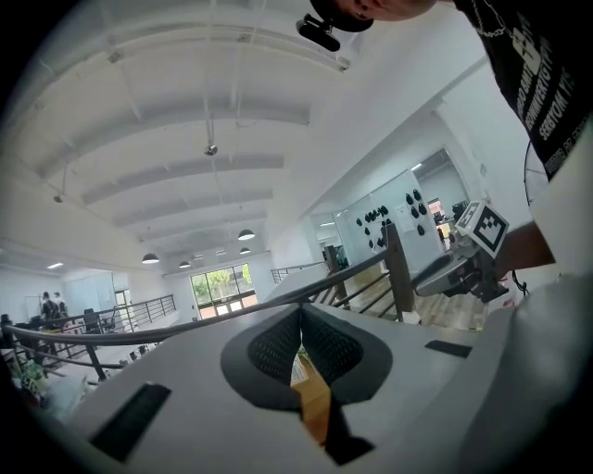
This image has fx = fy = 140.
**how far pixel (416, 208) from pixel (333, 188)
1) 2.0 m 2) 0.6 m 3) 1.3 m 4) 0.9 m**
1) 2.0 m

**How far back from the lens is pixel (416, 208)?
1) 2.5 m 2) 3.8 m 3) 1.6 m 4) 1.1 m**
1) 2.5 m

**How far from the camera would you say pixel (349, 291) is?
1) 3.4 m 2) 2.2 m 3) 5.3 m**
1) 3.4 m

**Tell me how far into the scene pixel (211, 288) sits, measured from the camera.
1) 5.5 m 2) 11.7 m**
1) 5.5 m

